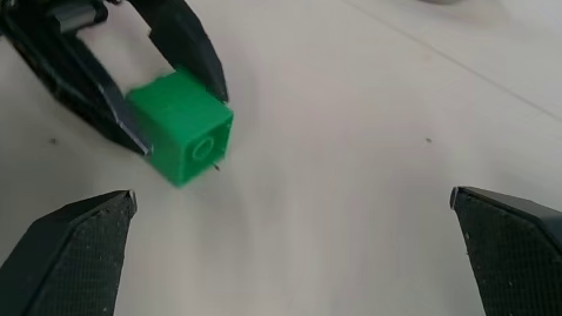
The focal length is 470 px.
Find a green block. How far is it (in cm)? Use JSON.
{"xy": [180, 126], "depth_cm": 19.9}
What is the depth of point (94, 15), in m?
0.208
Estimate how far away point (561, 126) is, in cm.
34.1
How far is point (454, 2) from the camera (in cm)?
45.2
